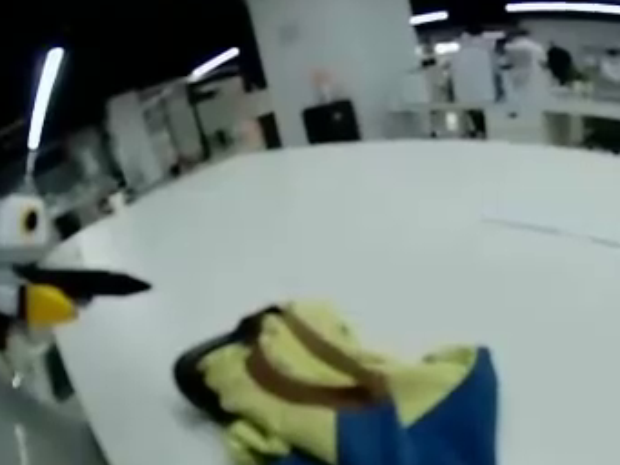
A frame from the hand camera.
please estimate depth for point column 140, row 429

0.304 metres

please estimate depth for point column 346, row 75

2.805 metres

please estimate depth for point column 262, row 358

0.276 metres

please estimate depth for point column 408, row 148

1.184 metres

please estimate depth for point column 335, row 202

0.786 metres

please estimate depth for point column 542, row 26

4.580 metres

